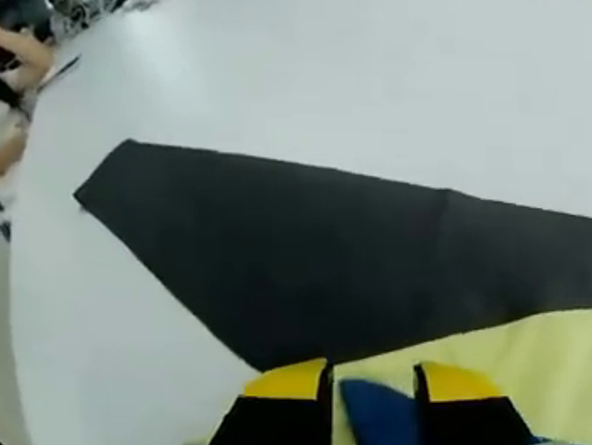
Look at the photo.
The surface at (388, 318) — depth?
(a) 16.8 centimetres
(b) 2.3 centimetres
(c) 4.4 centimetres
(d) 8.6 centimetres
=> a
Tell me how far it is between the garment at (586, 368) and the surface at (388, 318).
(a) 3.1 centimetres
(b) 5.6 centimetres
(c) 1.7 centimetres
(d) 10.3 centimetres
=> d
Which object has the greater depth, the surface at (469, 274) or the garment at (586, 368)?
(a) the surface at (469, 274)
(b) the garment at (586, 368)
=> a
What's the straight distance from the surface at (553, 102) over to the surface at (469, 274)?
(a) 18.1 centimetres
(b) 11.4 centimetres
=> a
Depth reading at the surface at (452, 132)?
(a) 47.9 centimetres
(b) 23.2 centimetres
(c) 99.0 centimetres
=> b
